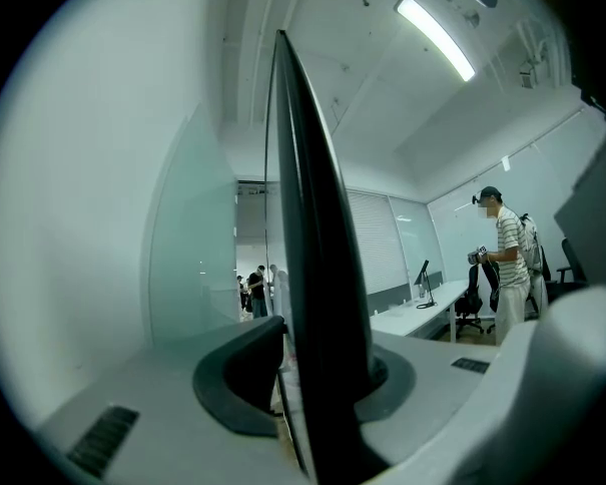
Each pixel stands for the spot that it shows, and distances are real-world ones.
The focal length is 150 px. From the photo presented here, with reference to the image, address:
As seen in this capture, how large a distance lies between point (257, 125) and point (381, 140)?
84.19 inches

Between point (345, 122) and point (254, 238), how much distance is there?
2499mm

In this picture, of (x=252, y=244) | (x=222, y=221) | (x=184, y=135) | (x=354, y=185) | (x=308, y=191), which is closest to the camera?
(x=308, y=191)

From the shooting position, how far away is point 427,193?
228.7cm

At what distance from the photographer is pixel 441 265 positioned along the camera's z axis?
207.3 centimetres

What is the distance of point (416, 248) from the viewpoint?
1.926 metres

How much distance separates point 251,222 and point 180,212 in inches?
96.94

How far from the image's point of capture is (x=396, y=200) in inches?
80.01

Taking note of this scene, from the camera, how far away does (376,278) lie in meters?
1.583

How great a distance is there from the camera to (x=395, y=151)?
248.2 centimetres

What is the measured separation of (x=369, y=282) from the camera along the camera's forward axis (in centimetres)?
154.0

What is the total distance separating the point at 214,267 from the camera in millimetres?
844

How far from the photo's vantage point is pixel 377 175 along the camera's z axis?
80.12 inches

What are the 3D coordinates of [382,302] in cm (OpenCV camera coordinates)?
(88.4, 66.7, 150.3)

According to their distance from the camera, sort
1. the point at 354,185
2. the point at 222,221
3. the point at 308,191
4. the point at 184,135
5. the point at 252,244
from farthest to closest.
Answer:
the point at 252,244, the point at 354,185, the point at 222,221, the point at 184,135, the point at 308,191

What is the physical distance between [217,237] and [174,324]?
0.599m

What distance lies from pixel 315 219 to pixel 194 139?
97.6cm

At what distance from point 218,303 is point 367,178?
2.200 metres

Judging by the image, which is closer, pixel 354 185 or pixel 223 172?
pixel 223 172

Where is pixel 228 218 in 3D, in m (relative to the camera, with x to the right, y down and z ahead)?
(-0.585, -0.187, 1.118)

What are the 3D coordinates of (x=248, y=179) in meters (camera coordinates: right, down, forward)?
(-0.530, -0.615, 1.376)

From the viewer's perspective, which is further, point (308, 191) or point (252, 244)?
point (252, 244)

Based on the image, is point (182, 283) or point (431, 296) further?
point (431, 296)
